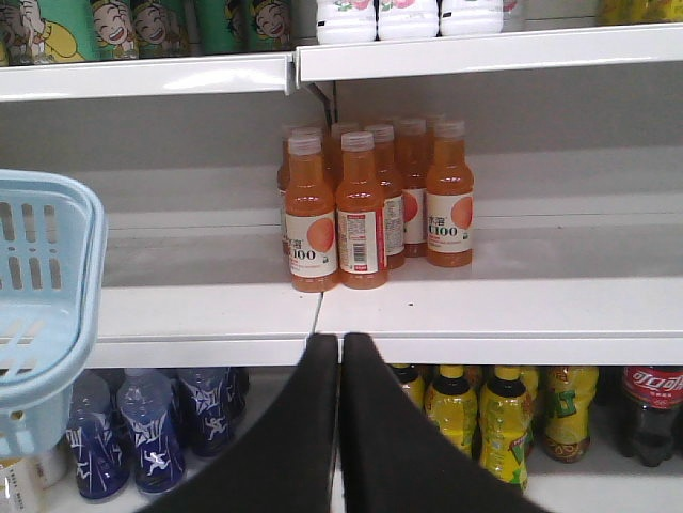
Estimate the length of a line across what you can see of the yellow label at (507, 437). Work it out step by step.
Physical size ≈ 5.2 cm
Endpoints: (483, 436), (525, 439)
Apparent size = sqrt((525 - 483)^2 + (439 - 436)^2) = 42 px
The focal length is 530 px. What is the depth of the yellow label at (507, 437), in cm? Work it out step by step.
Distance = focal length * physical size / apparent size = 530 * 5.2 / 42 = 65.6 cm
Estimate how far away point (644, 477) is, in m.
0.74
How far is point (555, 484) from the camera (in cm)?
73.9
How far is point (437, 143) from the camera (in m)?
0.70
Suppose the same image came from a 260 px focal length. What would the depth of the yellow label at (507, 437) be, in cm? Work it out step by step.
Distance = focal length * physical size / apparent size = 260 * 5.2 / 42 = 32.2 cm
